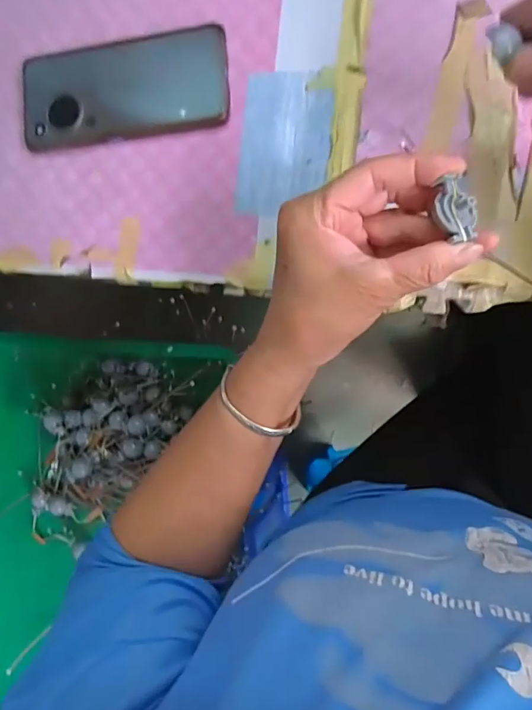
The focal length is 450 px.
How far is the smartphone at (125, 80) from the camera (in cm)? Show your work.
Edge pixels: (23, 105), (228, 72)
Actual size parallel to the image plane ≈ 16.3 cm
Size in the image = √((228 - 23)² + (105 - 72)²) = 208 px
Depth = focal length × actual size / size in the image = 450 × 16.3 / 208 = 35.3 cm
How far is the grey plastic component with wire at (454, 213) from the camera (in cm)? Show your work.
Edge pixels: (454, 174), (454, 243)
Actual size parallel to the image plane ≈ 3.6 cm
Size in the image = 243 - 174 = 69 px
Depth = focal length × actual size / size in the image = 450 × 3.6 / 69 = 23.5 cm
